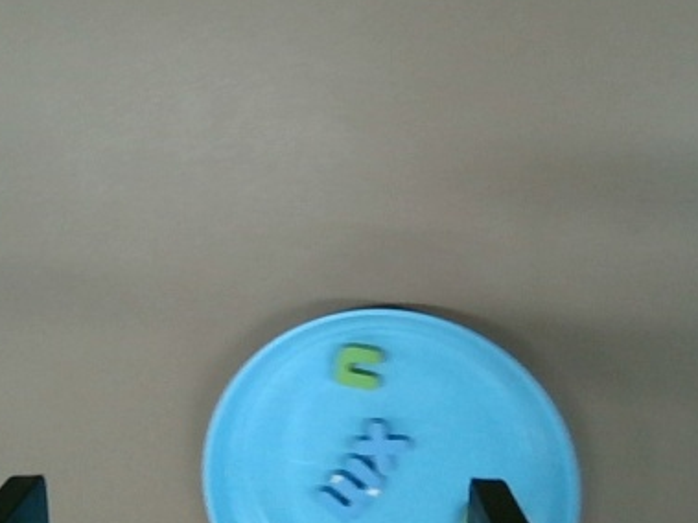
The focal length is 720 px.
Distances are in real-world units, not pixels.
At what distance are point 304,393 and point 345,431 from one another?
32mm

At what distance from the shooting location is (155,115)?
397 millimetres

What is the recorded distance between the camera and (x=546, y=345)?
39.2cm

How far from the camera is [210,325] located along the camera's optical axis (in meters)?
0.410

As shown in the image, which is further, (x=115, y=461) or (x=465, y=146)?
(x=115, y=461)

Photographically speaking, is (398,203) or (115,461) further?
(115,461)

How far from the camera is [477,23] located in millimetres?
372

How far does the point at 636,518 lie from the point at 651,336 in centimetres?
10.2

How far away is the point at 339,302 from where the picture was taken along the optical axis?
0.400m

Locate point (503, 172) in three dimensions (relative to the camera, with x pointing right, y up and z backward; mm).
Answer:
(81, 47, -381)

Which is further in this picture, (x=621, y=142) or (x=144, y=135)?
(x=144, y=135)

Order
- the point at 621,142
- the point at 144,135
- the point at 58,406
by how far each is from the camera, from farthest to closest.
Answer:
the point at 58,406, the point at 144,135, the point at 621,142

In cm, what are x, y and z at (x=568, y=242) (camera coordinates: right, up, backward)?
(11.4, 1.0, -38.3)

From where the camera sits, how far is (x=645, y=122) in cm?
37.0

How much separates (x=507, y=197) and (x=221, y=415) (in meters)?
0.193

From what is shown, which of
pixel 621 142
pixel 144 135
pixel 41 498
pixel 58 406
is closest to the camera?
pixel 41 498

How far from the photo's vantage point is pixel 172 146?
398 mm

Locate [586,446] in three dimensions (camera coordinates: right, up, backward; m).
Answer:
(0.128, -0.100, -0.397)

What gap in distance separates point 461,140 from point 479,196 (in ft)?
0.101

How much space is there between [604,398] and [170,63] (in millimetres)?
300

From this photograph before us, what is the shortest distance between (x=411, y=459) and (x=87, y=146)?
25.7 centimetres

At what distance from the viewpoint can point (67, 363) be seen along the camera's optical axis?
424 mm

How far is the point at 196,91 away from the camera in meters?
0.392
